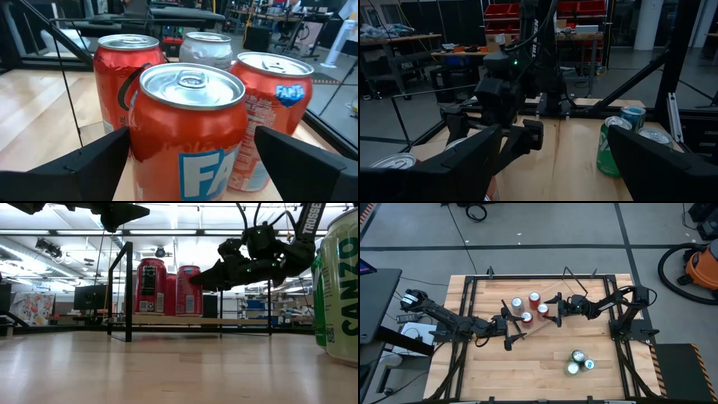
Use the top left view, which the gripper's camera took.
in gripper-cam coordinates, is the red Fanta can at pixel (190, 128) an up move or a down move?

That's a move up.

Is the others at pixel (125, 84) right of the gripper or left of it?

Left, no doubt.

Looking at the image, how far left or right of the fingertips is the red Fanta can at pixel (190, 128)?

Close to 0.5 centimeters to the left.

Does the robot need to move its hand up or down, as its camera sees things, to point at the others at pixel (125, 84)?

The answer is up.

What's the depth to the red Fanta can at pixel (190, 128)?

It's roughly 9.1 centimeters from the lens.

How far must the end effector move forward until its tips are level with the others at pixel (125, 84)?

Around 5.4 centimeters forward.

